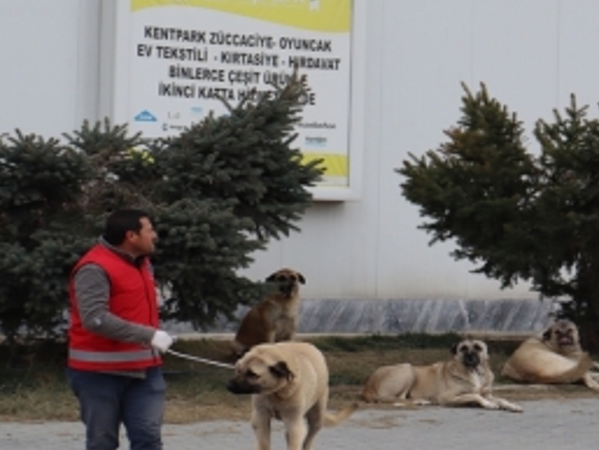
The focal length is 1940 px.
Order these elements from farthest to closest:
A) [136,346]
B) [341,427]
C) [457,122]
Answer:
[457,122]
[341,427]
[136,346]

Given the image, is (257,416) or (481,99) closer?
(257,416)

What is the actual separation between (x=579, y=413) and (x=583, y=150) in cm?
332

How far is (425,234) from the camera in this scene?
23343 millimetres

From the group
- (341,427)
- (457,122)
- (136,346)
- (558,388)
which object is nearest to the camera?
(136,346)

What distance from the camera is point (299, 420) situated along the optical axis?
12274mm

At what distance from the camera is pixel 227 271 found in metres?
16.7

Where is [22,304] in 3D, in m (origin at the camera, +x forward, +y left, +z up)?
(16.54, 2.36, -0.68)

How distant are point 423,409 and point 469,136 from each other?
13.0ft

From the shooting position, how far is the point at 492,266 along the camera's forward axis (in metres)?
20.3

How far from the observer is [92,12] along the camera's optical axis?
21224 millimetres

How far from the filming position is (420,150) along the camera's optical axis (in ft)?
77.2

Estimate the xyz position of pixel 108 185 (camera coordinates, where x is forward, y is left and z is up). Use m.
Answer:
(17.36, 1.70, 0.35)

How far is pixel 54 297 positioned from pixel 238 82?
6136 millimetres

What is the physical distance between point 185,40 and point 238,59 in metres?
0.70

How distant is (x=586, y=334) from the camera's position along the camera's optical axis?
69.0 ft

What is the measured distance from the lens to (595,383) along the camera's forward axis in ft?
61.9

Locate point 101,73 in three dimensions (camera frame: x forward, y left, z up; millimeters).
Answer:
(21103, 2144, 1637)

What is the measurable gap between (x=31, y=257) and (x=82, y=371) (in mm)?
5210

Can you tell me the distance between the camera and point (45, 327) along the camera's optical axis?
16876 mm

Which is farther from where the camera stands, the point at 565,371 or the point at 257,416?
the point at 565,371

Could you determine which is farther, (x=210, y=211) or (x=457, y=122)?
(x=457, y=122)

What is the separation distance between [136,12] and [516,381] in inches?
230
